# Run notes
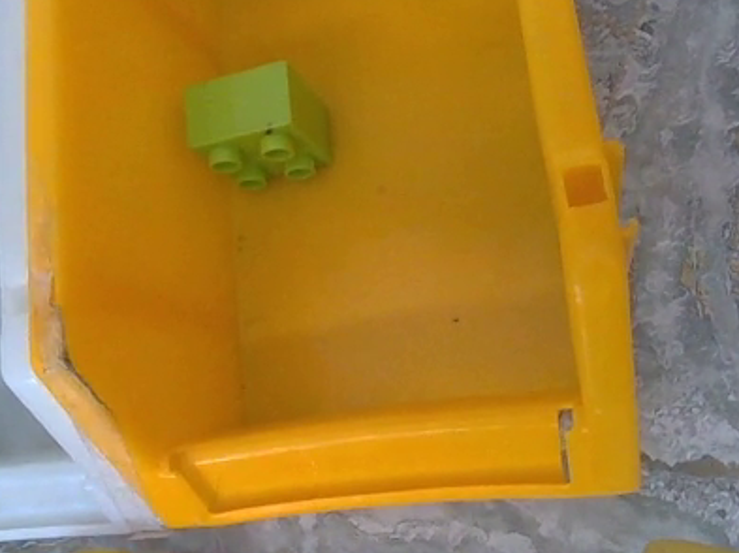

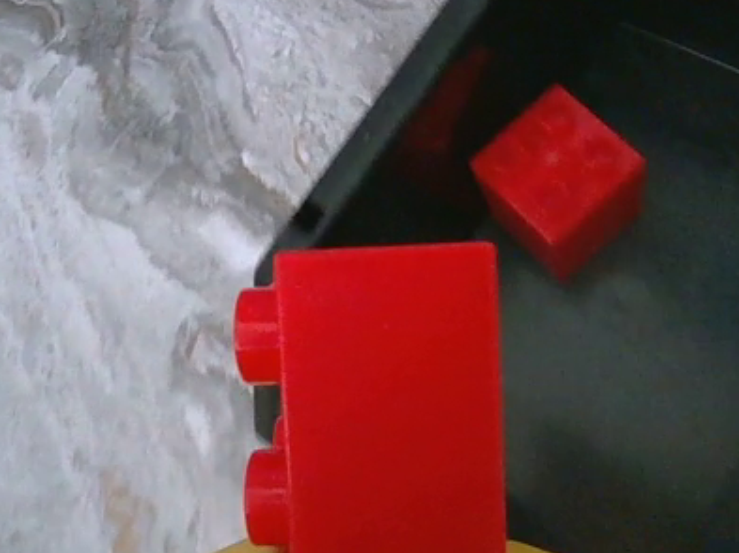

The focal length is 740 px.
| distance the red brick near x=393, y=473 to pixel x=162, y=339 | 214 millimeters |
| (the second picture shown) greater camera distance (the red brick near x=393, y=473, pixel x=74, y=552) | pixel x=74, y=552 |
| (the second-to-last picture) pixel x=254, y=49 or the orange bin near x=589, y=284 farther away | pixel x=254, y=49 |
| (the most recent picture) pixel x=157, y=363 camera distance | 258 millimeters |
